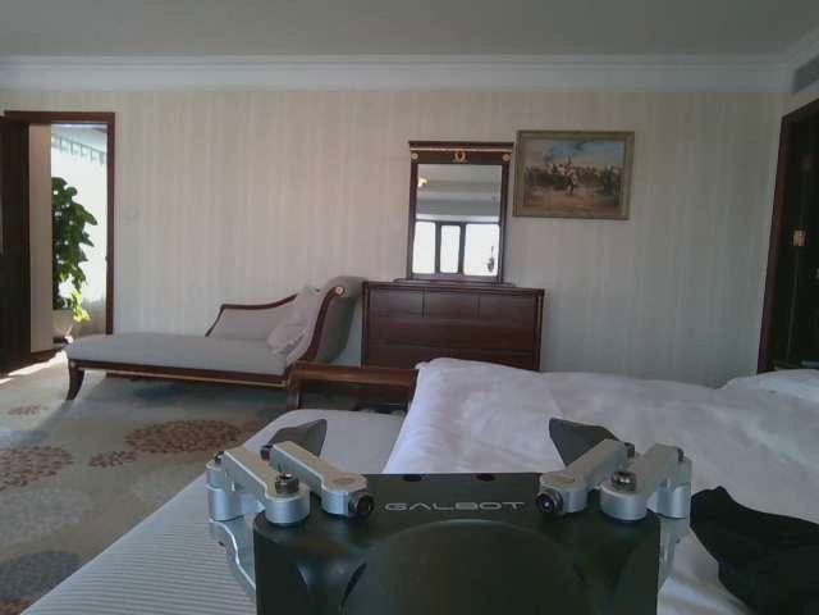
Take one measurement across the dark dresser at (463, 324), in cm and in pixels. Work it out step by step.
Actual span ≈ 112.0 cm
Endpoints: (364, 323), (540, 326)
Apparent span = sqrt((540 - 364)^2 + (326 - 323)^2) = 176 px
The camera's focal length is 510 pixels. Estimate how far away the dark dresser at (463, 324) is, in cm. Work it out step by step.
Depth = focal length * actual span / apparent span = 510 * 112.0 / 176 = 324.5 cm
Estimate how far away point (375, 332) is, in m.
3.262
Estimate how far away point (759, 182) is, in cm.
339.1
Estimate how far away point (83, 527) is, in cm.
173.4
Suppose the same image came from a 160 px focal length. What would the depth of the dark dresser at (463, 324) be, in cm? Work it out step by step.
Depth = focal length * actual span / apparent span = 160 * 112.0 / 176 = 101.8 cm
